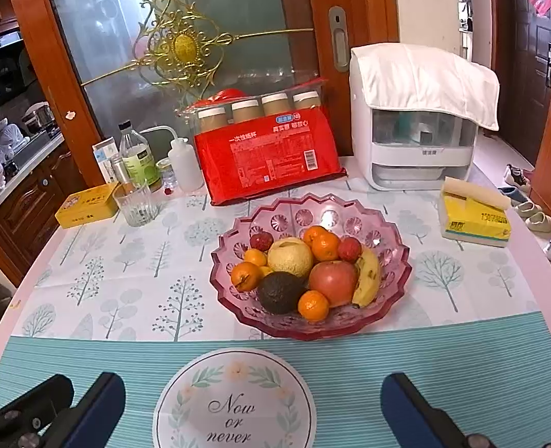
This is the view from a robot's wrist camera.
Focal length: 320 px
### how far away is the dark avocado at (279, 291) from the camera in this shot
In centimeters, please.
38.2 cm

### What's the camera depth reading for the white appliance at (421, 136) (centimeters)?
55.9 cm

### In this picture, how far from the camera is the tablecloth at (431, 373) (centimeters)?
33.2 cm

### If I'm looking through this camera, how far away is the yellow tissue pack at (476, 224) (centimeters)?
47.7 cm

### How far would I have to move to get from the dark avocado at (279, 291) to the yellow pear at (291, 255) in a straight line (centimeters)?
6.9 cm

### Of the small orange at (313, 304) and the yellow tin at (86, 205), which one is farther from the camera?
The yellow tin

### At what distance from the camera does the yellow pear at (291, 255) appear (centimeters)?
43.6 cm

